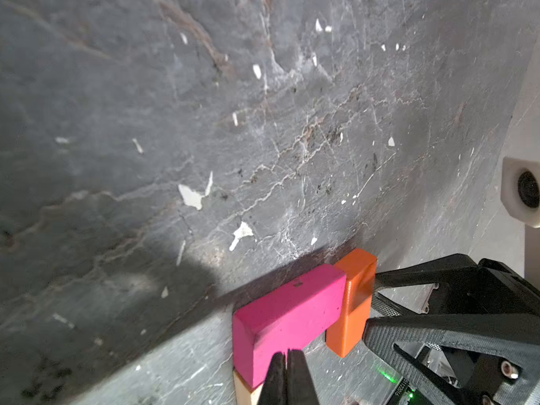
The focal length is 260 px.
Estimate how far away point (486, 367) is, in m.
0.127
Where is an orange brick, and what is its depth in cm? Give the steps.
Position in the image: (344, 334)
Endpoints: (342, 357), (358, 248)
Span in the image = sqrt((358 - 342)^2 + (357 - 248)^2) = 110 px
Actual span: about 6.2 cm
Distance = focal length * actual span / span in the image = 260 * 6.2 / 110 = 14.7 cm
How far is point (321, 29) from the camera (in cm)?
8.9
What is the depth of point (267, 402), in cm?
6.8
